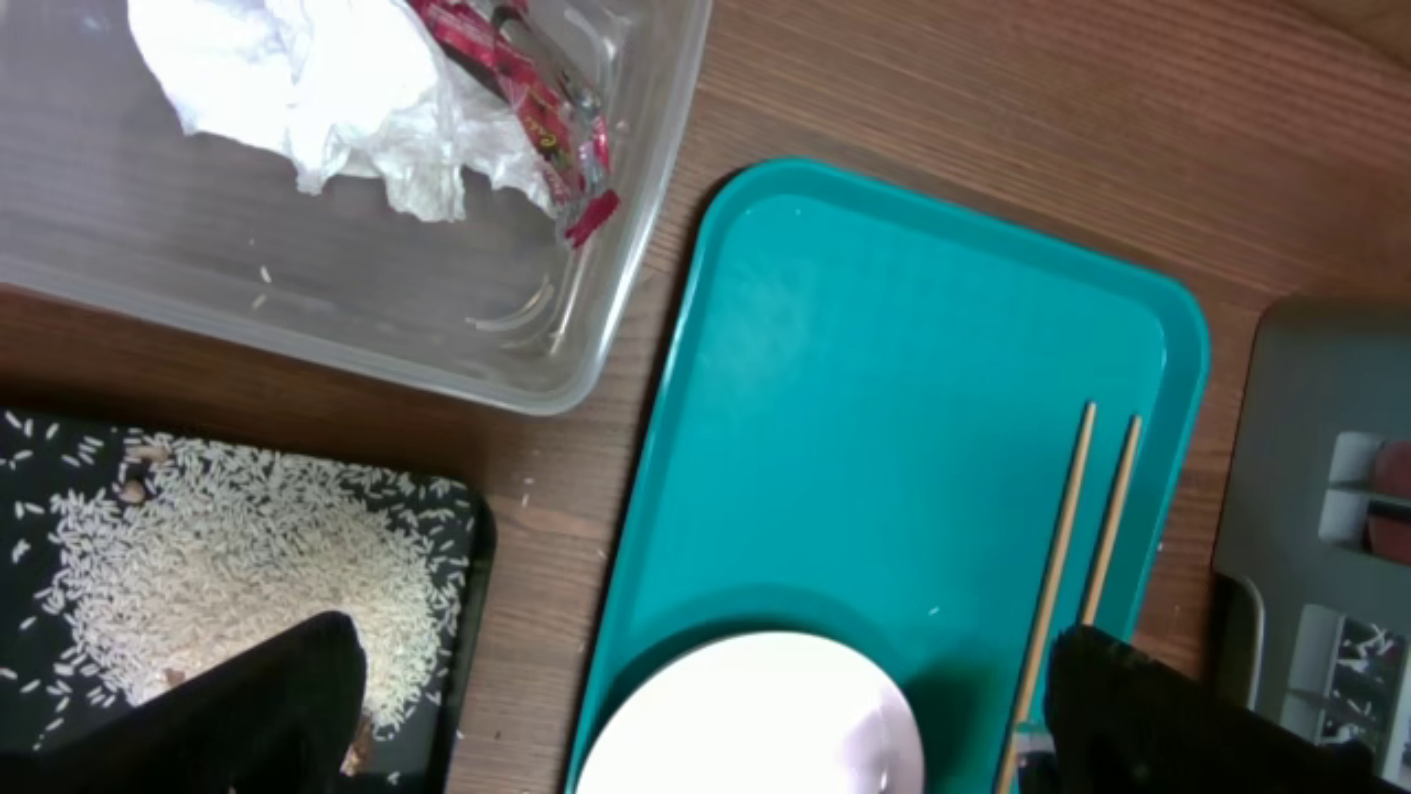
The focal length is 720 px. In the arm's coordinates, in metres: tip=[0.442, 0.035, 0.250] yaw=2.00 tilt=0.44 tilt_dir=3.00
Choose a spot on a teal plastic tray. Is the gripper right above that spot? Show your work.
Teal plastic tray: at (898, 345)
Where the gripper would land: (574, 420)
Error right in the picture: about 0.167 m
Error up in the picture: about 0.037 m
Picture right, in the arm's axes = (cos(yaw), sin(yaw)) = (cos(2.00), sin(2.00)) = (-0.416, 0.909)
Picture up, in the arm's axes = (-sin(yaw), cos(yaw)) = (-0.909, -0.416)
Move = error right * picture right + error up * picture up = 0.167 * (-0.416, 0.909) + 0.037 * (-0.909, -0.416) = (-0.103, 0.136) m
New position = tip + move = (0.442, 0.035) + (-0.103, 0.136) = (0.339, 0.171) m
Length of the move = sqrt((-0.103)^2 + 0.136^2) = 0.171 m
Lined up (within 0.02 m)? 0.171 >= 0.02, so no
